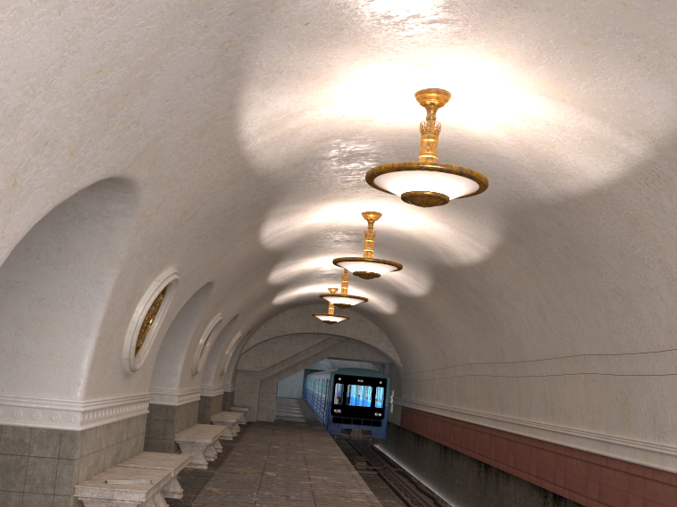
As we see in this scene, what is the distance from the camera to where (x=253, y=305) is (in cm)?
1838

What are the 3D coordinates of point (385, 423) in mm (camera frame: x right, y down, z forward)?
(1672, 6065, 28005)

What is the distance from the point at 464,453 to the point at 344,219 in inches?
282

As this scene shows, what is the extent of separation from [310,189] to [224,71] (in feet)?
14.6

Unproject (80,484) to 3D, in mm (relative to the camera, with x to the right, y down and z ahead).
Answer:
(-2233, 2001, 6785)

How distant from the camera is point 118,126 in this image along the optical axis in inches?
185

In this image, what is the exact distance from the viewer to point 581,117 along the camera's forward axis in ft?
20.7

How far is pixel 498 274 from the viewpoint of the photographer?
451 inches

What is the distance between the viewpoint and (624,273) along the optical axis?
7.98 meters

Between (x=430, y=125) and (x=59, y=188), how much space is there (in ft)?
10.5

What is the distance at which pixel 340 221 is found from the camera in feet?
39.3

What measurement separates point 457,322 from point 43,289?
10.3 meters

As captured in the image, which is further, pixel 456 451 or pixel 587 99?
pixel 456 451

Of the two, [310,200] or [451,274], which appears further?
[451,274]

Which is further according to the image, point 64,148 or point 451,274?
point 451,274

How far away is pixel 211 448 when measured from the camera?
14.3 metres

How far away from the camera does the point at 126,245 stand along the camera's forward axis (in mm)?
6479

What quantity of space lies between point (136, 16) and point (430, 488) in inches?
719

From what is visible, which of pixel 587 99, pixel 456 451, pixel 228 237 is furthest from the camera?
pixel 456 451

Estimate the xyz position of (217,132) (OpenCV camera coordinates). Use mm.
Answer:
(-925, -923, 6096)

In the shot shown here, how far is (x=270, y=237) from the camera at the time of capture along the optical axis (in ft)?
38.1

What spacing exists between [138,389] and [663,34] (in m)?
6.83

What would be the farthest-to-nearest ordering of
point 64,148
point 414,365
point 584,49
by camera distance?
point 414,365 → point 584,49 → point 64,148
